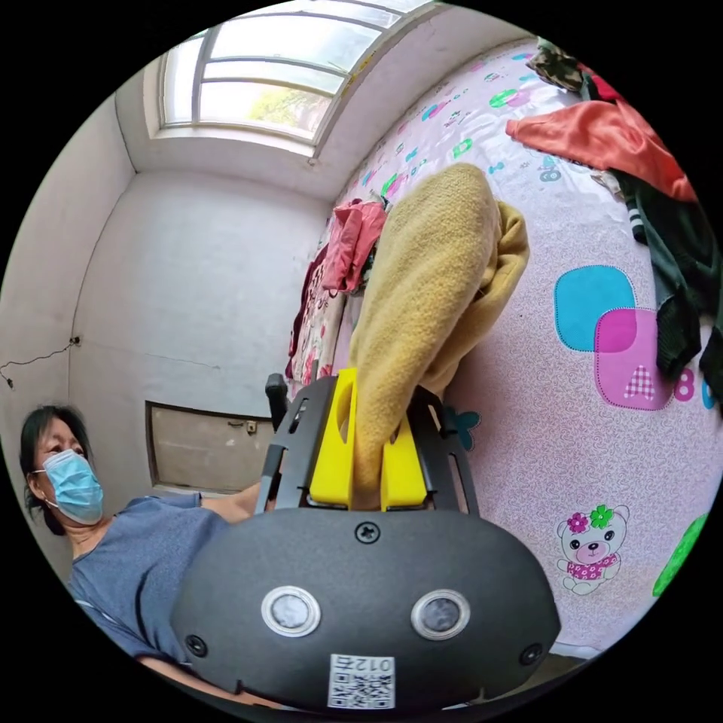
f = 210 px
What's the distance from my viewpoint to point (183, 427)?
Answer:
1.94 meters
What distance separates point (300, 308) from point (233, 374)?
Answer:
1.12 meters
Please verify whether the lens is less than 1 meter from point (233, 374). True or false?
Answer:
false
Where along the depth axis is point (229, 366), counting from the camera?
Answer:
2.16 meters
